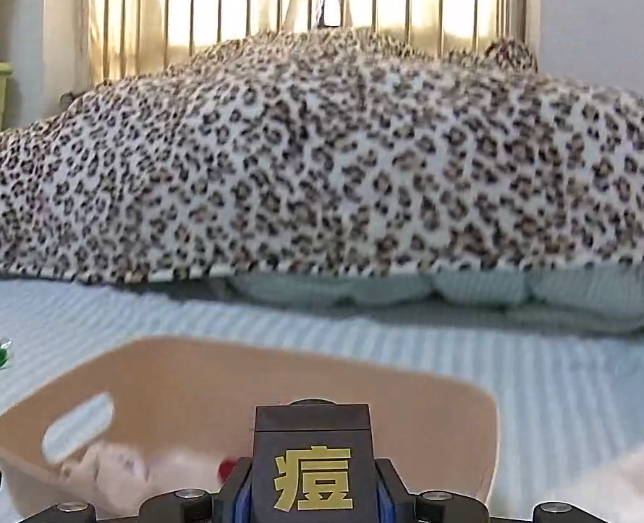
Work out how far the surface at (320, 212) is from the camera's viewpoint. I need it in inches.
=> Its depth is about 28.4 inches.
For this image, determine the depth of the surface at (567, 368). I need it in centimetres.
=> Estimated at 60.0 centimetres.
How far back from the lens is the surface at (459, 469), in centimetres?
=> 33.9 centimetres or so.
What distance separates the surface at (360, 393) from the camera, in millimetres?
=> It's 381 millimetres away.
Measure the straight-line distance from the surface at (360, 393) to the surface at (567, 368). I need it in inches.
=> The distance is about 13.8 inches.
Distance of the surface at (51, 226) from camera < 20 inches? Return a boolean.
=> false
